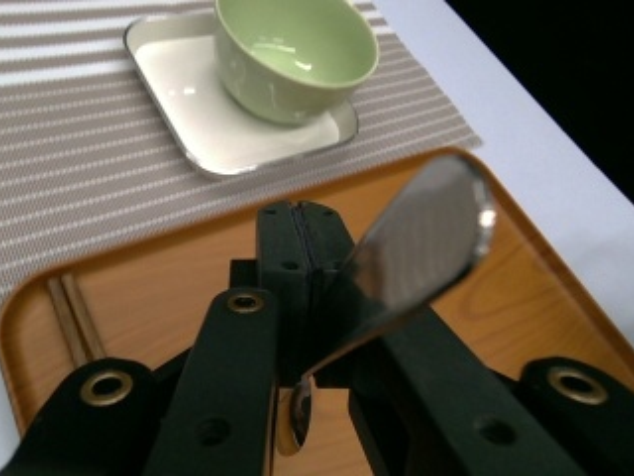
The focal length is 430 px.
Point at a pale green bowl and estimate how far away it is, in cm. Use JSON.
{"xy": [296, 44], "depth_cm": 35.2}
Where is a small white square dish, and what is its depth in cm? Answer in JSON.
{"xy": [232, 143], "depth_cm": 31.0}
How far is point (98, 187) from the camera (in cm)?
26.4
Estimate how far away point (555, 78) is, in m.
0.541
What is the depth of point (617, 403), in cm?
5.6
